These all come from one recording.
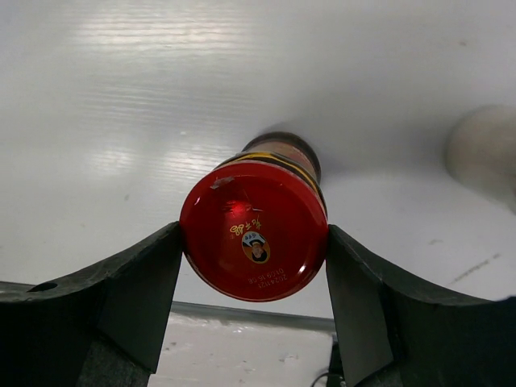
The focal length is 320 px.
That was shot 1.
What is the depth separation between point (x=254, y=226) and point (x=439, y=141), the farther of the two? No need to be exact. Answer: About 11 centimetres
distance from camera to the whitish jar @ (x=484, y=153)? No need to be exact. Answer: About 20 centimetres
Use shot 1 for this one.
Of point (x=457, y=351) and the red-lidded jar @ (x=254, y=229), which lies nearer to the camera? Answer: Point (x=457, y=351)
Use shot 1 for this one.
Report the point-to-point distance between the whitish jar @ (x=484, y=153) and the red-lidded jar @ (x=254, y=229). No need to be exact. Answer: About 16 centimetres
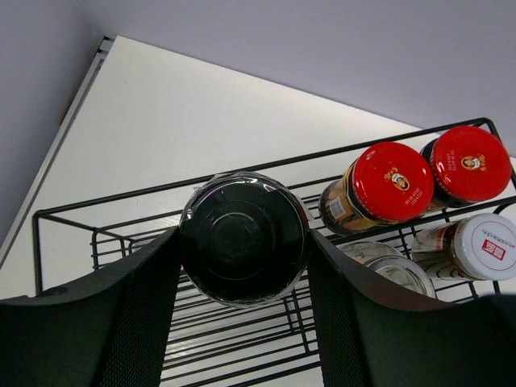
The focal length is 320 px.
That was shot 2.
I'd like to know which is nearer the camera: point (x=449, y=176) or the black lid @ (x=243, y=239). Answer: The black lid @ (x=243, y=239)
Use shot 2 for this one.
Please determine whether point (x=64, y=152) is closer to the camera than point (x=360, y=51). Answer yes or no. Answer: No
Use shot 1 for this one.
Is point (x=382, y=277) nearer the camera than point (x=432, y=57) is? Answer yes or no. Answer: Yes
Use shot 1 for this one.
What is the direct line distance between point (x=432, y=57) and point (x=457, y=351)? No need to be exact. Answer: About 23 centimetres
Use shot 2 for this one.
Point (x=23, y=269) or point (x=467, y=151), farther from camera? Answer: Point (x=23, y=269)
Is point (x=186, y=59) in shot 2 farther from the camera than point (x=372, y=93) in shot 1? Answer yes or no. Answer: Yes
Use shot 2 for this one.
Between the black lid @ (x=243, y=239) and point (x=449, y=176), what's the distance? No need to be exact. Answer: About 21 centimetres
